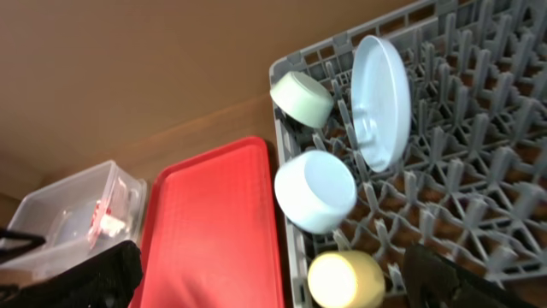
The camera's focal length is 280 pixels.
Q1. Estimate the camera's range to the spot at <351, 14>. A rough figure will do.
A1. About 21 in.

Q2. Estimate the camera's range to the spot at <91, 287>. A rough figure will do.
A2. About 3 in.

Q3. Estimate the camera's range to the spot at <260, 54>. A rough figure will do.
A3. About 24 in.

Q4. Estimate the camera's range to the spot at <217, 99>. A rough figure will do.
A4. About 28 in.

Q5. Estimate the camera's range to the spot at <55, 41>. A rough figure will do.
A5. About 22 in.

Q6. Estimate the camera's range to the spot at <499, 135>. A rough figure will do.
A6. About 16 in.

